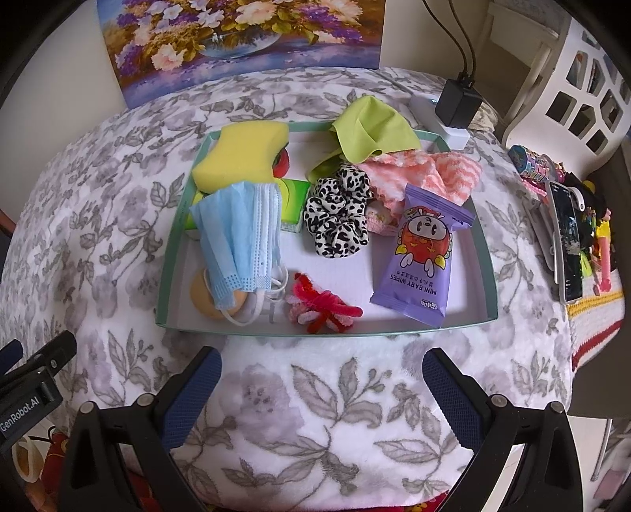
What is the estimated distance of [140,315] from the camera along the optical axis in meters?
0.20

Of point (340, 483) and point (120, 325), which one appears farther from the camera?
point (120, 325)

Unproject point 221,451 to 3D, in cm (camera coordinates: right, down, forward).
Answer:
(-8.4, 14.8, 15.6)

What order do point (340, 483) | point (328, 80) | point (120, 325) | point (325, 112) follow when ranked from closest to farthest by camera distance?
point (340, 483) < point (120, 325) < point (325, 112) < point (328, 80)

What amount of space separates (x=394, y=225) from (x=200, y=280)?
17.5 cm

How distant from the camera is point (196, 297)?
19.0cm

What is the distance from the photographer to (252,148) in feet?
0.64

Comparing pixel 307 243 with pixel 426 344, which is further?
pixel 307 243

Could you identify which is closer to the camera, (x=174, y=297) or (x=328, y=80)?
(x=174, y=297)

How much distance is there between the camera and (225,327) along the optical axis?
19.4 cm

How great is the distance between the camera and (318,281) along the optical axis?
20.8 cm

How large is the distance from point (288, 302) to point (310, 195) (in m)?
0.10

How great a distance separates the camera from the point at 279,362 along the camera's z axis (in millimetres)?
187

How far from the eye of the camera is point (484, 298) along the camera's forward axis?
0.19 metres

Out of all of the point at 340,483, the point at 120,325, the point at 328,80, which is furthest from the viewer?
the point at 328,80

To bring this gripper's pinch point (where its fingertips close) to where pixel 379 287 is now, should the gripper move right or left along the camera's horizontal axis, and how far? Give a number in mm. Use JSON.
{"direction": "right", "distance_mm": 49}

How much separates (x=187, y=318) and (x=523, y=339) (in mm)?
345

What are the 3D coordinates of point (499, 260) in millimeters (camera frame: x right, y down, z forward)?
(203, -20, 220)

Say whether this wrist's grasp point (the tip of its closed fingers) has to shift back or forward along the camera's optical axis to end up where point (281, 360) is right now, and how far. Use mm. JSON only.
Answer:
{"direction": "forward", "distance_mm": 59}

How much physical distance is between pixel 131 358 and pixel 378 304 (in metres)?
0.25

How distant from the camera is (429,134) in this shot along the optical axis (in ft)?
0.80

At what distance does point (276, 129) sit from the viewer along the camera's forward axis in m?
0.21

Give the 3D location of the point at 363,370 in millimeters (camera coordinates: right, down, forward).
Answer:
(35, 75, 185)

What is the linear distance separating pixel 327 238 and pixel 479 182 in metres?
0.24

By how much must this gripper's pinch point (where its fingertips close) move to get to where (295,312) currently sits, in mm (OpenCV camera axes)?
(-19, -10, 54)

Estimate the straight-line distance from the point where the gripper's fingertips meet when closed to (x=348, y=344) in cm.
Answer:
7.0

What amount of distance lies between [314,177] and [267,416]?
0.23 metres
